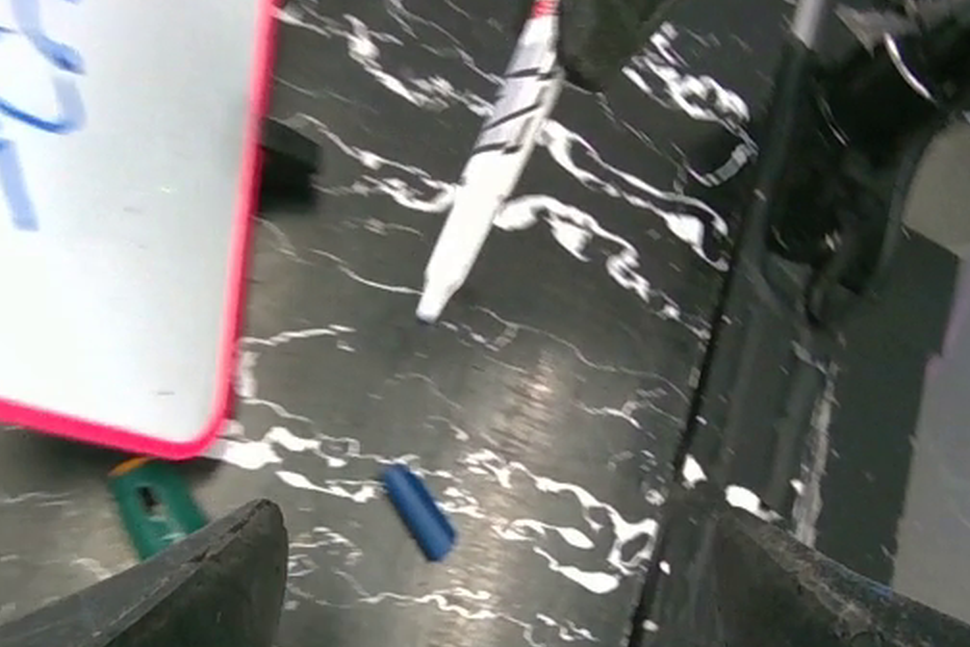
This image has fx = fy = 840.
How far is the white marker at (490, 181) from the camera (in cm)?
16.1
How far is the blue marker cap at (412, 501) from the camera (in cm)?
33.9
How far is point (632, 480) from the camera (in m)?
0.373
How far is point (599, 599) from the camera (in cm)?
35.7
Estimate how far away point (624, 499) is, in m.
0.370
